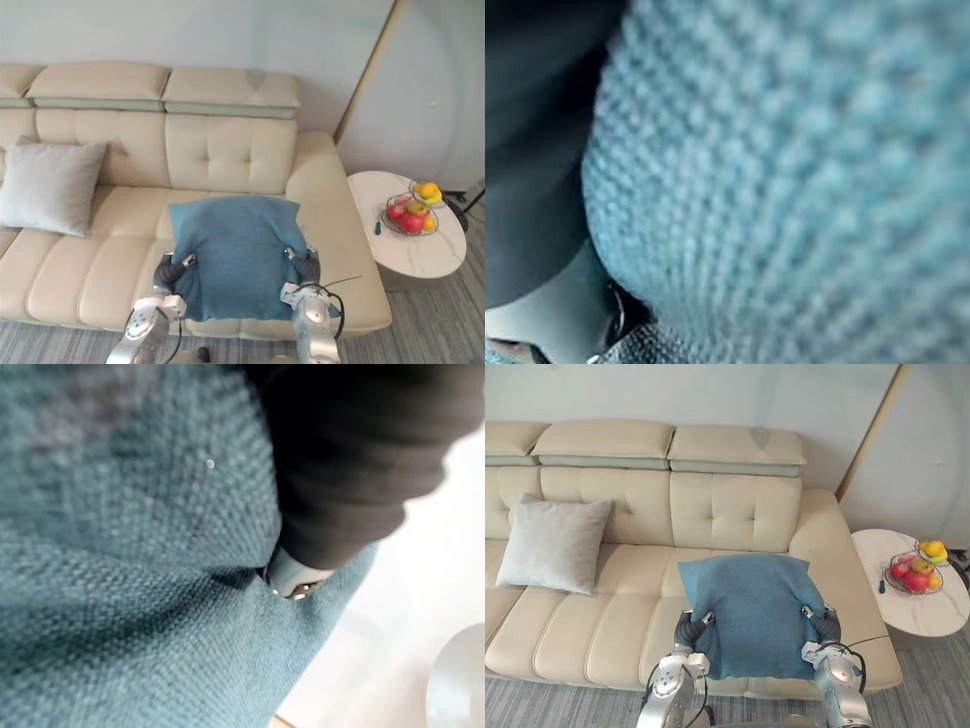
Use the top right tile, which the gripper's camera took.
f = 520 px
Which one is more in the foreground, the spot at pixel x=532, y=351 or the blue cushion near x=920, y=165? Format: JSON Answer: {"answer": "blue cushion near x=920, y=165"}
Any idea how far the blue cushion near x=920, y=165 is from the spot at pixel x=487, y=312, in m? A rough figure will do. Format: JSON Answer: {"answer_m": 0.06}
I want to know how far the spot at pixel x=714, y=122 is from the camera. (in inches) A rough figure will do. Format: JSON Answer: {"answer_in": 2}
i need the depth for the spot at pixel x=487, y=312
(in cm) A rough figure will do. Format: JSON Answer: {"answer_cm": 7}
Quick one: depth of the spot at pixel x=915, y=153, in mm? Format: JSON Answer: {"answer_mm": 39}
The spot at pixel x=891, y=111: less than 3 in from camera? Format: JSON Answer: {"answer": true}
